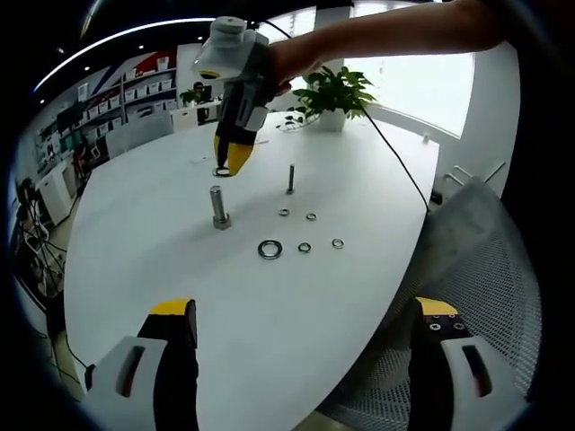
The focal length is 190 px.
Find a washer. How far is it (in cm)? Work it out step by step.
Position in the image: (276, 242)
Edge pixels: (258, 249), (282, 249)
Size in the image = 282 − 258 = 24 px
Physical size ≈ 3.4 cm
Depth = focal length × physical size / size in the image = 190 × 3.4 / 24 = 26.9 cm
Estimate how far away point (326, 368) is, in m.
0.14
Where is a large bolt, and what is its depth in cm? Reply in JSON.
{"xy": [222, 222], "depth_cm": 27.9}
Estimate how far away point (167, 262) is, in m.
0.22
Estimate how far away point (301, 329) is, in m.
0.18
